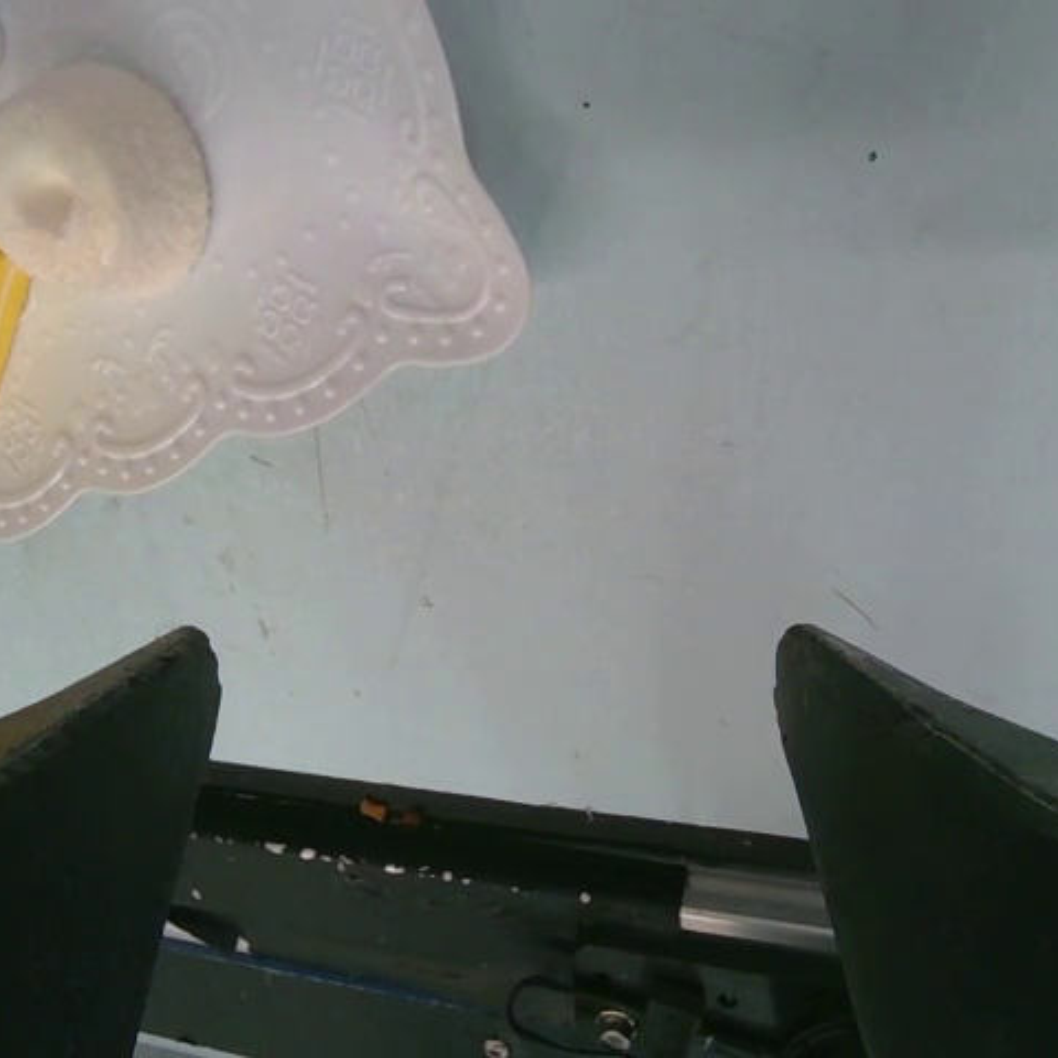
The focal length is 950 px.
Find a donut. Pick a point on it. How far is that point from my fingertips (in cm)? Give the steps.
Where the fingertips would meet: pixel (490, 645), depth ≈ 14.9 cm
Donut: pixel (87, 175), depth ≈ 22.0 cm
Forward = object depth - fingertip depth = 22.0 - 14.9 = 7.1 cm
Right of the fingertips ≈ -9.5 cm
Down from the fingertips ≈ -10.1 cm
Total distance = √(forward² + right² + down²) = √(7.1² + (-9.5)² + (-10.1)²) = 15.6 cm
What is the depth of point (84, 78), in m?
0.228
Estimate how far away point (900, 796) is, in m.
0.102
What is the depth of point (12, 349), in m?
0.282
